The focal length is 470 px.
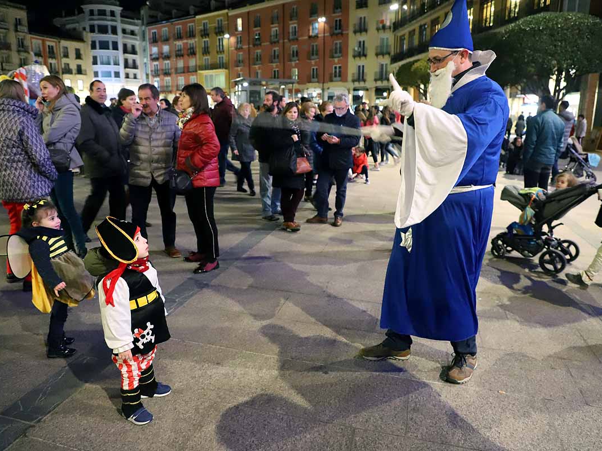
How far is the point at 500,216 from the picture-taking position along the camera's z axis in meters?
7.63

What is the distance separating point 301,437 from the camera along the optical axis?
244cm

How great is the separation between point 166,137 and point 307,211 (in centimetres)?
333

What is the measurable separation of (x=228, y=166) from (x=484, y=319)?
7178 mm

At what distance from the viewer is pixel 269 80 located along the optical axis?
24.5m

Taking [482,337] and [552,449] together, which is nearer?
[552,449]

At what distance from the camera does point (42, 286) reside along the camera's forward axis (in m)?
3.14

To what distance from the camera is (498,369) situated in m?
3.14

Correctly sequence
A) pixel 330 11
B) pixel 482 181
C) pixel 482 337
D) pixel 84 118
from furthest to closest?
pixel 330 11 > pixel 84 118 > pixel 482 337 > pixel 482 181

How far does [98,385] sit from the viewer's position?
9.54 ft

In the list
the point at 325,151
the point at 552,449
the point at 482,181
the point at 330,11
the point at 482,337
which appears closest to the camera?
the point at 552,449

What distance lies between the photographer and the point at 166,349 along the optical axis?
3.33 metres

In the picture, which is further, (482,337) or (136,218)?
(136,218)

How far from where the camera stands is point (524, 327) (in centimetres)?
378

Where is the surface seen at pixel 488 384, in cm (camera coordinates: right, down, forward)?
(118, 100, 297)

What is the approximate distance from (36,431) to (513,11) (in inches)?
1162

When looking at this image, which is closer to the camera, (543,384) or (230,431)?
(230,431)

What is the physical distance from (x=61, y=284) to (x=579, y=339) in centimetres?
375

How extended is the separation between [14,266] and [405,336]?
2726 millimetres

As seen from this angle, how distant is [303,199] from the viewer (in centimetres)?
897

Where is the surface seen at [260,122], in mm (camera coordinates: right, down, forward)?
(-583, -1505, 6835)

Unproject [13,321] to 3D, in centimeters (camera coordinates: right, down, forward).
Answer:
(-232, 78, 379)

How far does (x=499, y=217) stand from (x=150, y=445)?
666 centimetres
